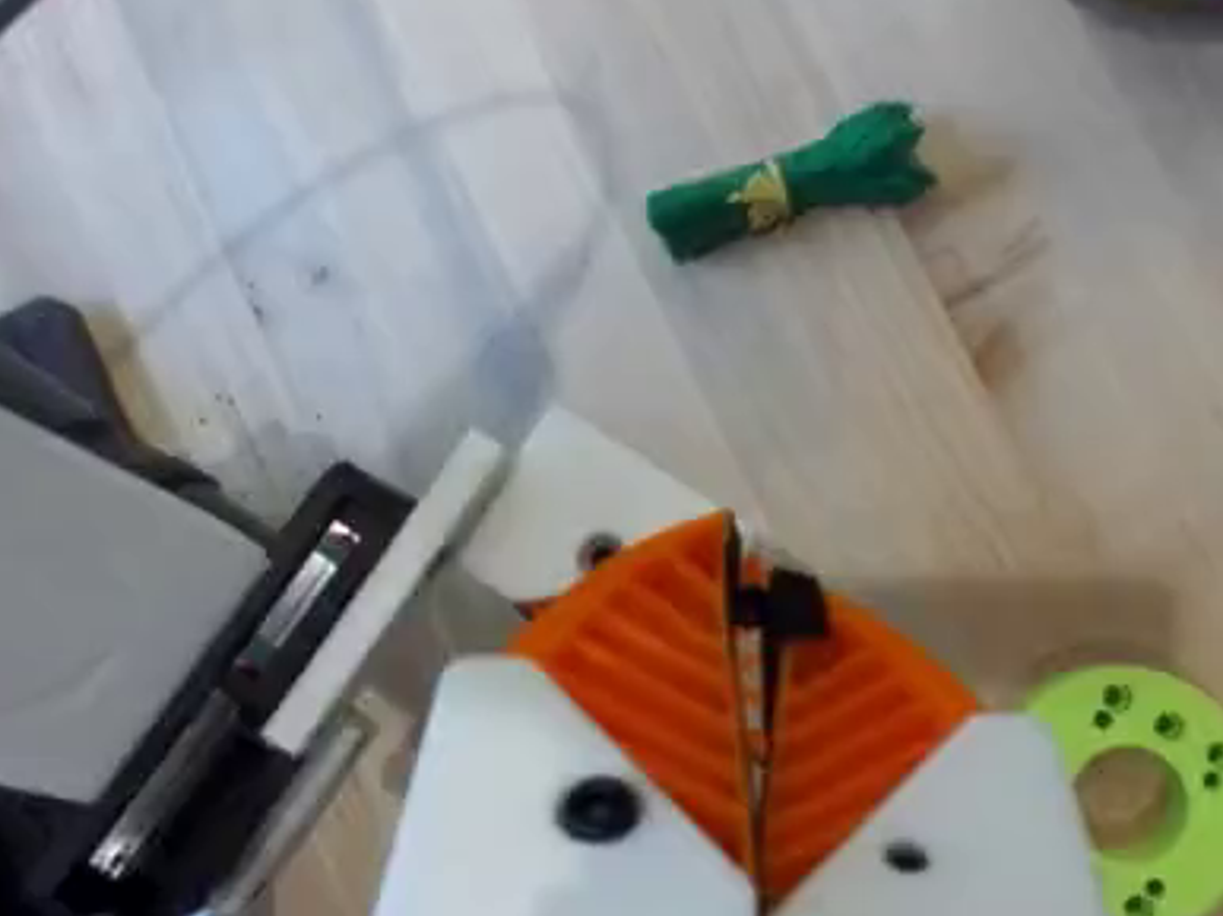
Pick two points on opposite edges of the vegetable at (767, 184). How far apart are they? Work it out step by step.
Real size ~ 9.8 cm
Edges: (644, 217), (920, 145)
Apparent size = sqrt((920 - 644)**2 + (217 - 145)**2) = 285 px
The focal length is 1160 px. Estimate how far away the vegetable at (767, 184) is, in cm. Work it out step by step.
Depth = focal length * real size / apparent size = 1160 * 9.8 / 285 = 39.9 cm
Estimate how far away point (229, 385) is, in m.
0.426
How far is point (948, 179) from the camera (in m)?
0.418
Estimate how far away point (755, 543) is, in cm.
41.1
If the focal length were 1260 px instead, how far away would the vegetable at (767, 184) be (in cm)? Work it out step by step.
Depth = focal length * real size / apparent size = 1260 * 9.8 / 285 = 43.3 cm
